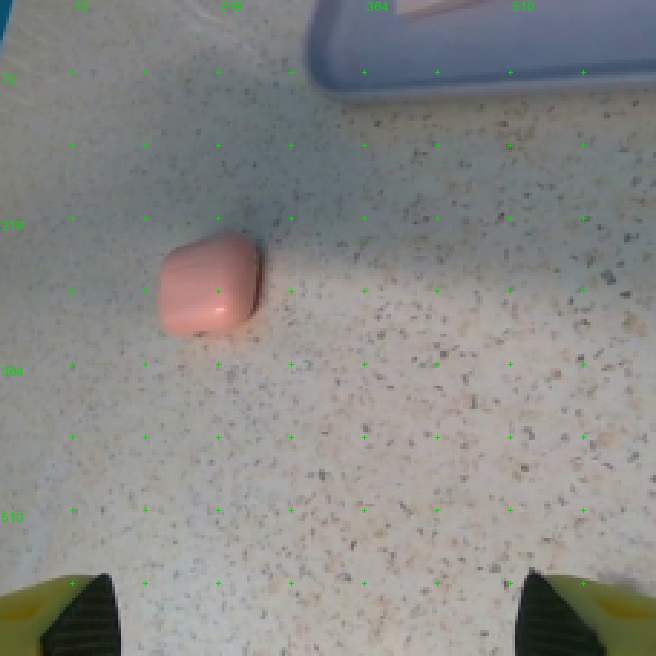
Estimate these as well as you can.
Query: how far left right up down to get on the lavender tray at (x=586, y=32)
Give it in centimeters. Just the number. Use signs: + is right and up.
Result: 8.7, 6.8
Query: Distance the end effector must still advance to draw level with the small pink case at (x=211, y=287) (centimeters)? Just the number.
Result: 21.5
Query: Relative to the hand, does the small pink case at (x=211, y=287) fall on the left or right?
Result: left
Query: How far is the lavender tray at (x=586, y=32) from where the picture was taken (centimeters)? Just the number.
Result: 21.9
